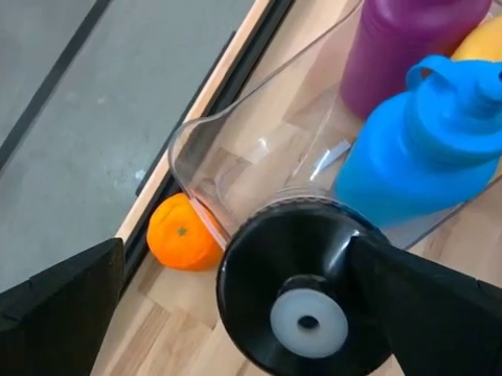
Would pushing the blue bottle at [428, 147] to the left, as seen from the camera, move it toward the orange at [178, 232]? yes
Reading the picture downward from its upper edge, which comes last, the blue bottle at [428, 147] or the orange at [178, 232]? the orange
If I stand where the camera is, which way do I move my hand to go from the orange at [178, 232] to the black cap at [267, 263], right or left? right
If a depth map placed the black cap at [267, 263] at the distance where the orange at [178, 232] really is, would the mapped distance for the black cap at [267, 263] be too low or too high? too high
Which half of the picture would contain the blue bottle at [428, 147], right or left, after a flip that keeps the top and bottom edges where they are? left
